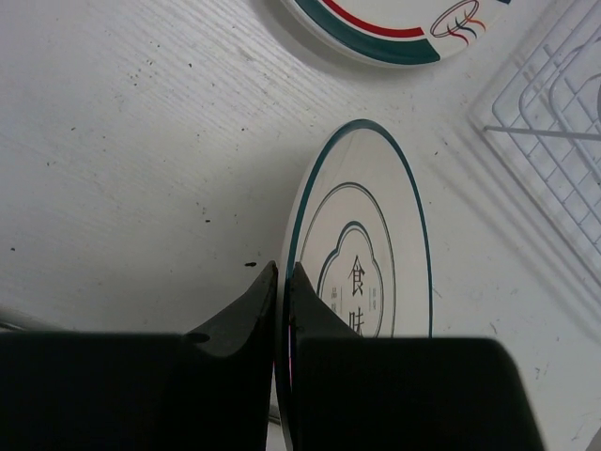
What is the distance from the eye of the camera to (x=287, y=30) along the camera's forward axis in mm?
234

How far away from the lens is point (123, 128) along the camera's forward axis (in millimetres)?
218

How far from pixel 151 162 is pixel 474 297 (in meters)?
0.286

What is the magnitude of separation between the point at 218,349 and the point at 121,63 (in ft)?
0.682

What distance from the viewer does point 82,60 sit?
20.5 centimetres

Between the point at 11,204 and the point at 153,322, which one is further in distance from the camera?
the point at 153,322

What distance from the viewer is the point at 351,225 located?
19.1cm

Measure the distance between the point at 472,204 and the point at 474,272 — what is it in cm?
6.2

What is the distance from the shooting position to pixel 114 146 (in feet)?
0.718

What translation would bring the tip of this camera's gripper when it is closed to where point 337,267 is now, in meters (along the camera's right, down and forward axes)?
(0.025, 0.002, 0.035)

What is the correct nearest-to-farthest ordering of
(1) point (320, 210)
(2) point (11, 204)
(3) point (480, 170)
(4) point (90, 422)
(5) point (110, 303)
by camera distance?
(4) point (90, 422), (1) point (320, 210), (2) point (11, 204), (5) point (110, 303), (3) point (480, 170)

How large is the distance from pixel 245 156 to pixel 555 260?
0.308 meters

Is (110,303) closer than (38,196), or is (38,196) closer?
(38,196)

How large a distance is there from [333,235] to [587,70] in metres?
0.296

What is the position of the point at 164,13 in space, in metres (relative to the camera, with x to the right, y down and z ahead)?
(-0.079, -0.127, 0.212)

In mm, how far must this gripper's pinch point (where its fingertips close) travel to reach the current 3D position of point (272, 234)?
112

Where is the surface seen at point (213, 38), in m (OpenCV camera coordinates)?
(-0.053, -0.117, 0.222)

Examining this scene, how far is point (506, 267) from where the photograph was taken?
0.331 metres

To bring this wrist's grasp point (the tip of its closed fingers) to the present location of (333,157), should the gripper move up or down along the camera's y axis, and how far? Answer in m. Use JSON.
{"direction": "up", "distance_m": 0.052}

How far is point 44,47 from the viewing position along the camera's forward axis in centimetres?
19.9

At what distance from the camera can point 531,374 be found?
37.1 cm

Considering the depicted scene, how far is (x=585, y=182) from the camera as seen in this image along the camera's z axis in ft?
1.104

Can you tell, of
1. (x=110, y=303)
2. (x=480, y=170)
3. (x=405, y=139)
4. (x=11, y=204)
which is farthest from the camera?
(x=480, y=170)

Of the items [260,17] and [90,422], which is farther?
[260,17]

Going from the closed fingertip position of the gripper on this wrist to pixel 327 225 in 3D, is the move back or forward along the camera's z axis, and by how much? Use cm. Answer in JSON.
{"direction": "forward", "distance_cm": 2.9}

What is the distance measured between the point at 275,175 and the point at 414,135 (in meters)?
0.111

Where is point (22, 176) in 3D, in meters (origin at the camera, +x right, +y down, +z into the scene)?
(-0.160, -0.031, 0.208)
